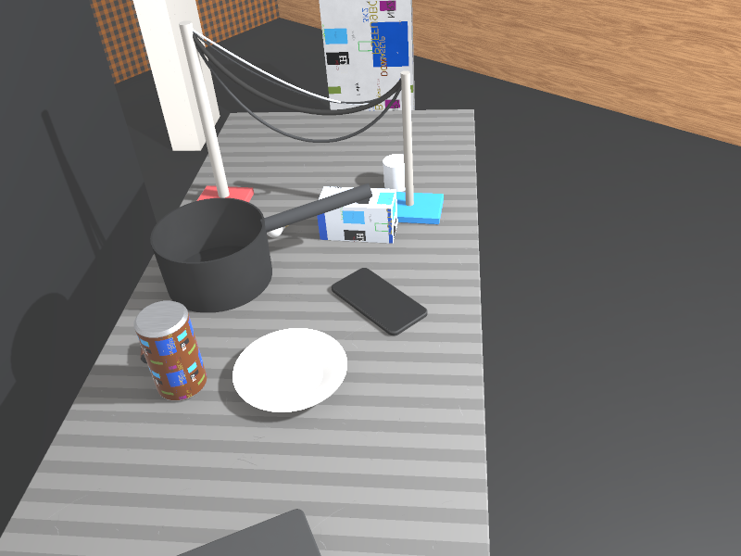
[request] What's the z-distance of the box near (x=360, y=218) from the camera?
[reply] Its depth is about 1.149 meters.
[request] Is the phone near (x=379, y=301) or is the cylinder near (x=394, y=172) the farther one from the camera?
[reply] The cylinder is the more distant one.
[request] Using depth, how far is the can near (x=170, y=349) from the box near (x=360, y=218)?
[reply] The distance is about 0.402 meters.
